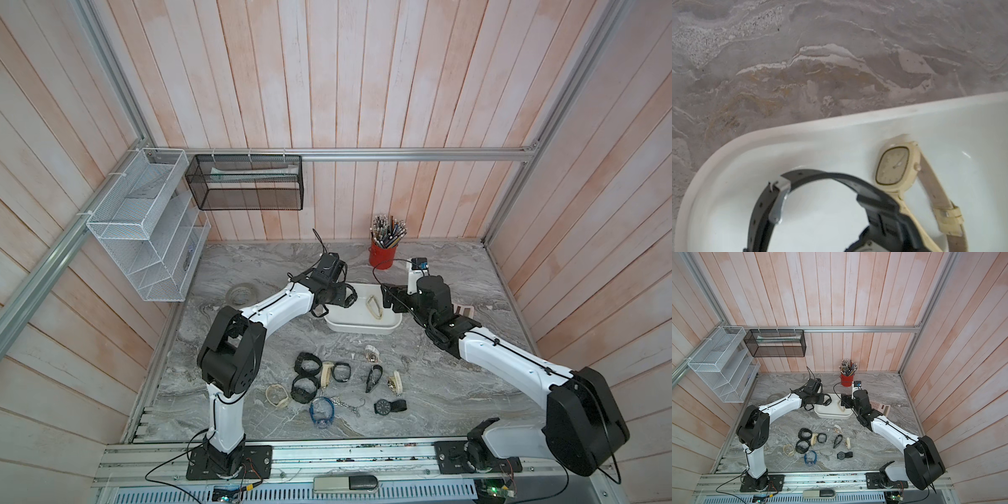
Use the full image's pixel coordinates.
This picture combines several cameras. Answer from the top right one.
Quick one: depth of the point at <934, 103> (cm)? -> Maybe 16.2 cm.
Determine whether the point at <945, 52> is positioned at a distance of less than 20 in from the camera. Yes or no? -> Yes
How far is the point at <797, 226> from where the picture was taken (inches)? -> Roughly 6.9 in from the viewpoint.
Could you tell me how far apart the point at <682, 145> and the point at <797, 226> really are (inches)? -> ~3.9 in
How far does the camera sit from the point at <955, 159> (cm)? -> About 22.9 cm.
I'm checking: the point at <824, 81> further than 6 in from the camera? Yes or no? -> Yes
